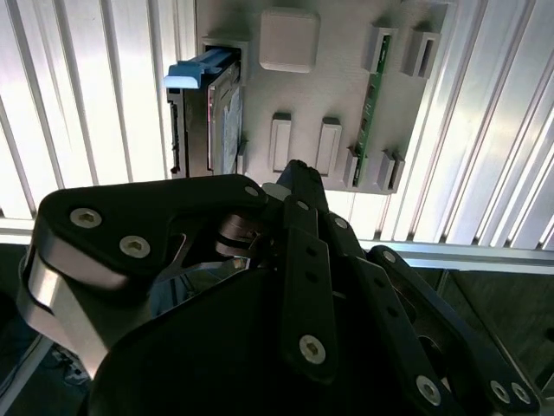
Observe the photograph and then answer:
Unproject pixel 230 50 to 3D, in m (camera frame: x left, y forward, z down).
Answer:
(0.035, 0.263, -0.120)

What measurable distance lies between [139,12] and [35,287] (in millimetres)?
284

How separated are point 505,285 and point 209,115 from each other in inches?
70.00

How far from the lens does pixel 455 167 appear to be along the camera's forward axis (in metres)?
0.36

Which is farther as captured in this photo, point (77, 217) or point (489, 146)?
point (489, 146)

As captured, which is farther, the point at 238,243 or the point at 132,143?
the point at 132,143

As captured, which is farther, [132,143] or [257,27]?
[132,143]

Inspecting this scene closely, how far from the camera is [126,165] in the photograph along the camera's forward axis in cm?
35.9

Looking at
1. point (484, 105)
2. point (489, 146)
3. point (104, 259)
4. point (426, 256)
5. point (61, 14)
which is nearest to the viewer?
point (104, 259)

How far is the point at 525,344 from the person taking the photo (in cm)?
174.0

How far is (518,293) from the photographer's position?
61.59 inches

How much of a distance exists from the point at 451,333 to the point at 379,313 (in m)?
0.03

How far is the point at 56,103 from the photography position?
1.071 ft

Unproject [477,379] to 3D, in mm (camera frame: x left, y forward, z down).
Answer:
(-49, 82, 42)

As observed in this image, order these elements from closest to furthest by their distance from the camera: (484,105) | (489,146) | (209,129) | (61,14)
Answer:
1. (209,129)
2. (61,14)
3. (484,105)
4. (489,146)

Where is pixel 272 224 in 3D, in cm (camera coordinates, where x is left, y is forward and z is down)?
(0.1, 11.3, 0.6)

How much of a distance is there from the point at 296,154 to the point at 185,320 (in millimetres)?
283

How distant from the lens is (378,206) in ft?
1.25

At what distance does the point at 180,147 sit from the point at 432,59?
0.735 ft

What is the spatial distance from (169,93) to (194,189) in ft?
0.31

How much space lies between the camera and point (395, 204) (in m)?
0.38

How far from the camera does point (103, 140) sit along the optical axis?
0.34m

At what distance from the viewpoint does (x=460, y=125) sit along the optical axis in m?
0.33
